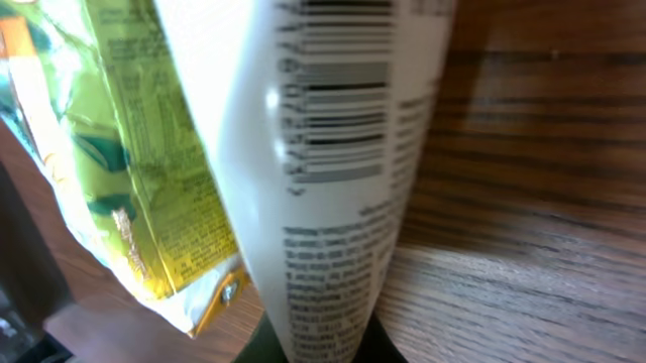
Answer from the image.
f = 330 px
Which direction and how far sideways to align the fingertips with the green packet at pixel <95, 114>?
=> For the fingers to line up with the green packet at pixel <95, 114>, the hand should shift 0.058 m left.
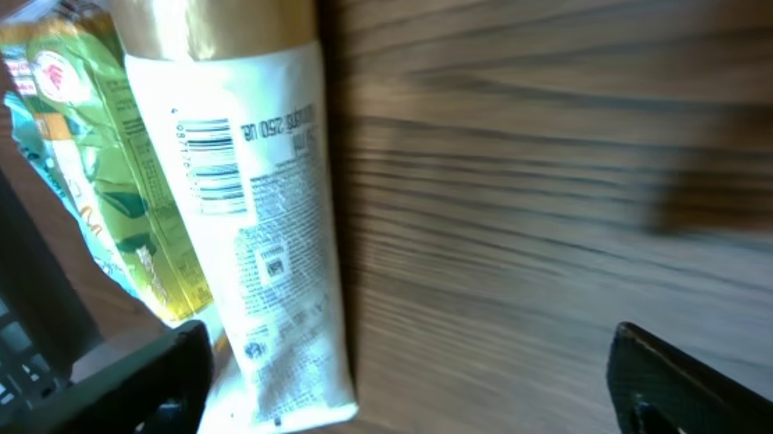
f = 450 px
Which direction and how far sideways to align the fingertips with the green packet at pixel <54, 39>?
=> For the fingers to line up with the green packet at pixel <54, 39>, the hand should shift 0.101 m left.
